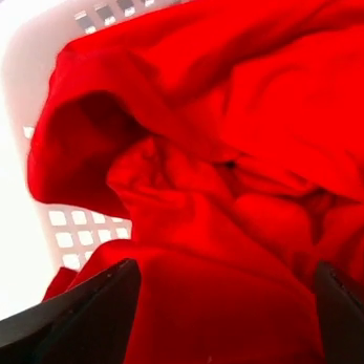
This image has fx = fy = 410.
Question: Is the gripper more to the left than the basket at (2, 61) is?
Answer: No.

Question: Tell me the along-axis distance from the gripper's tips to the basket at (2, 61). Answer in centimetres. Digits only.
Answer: 7.9

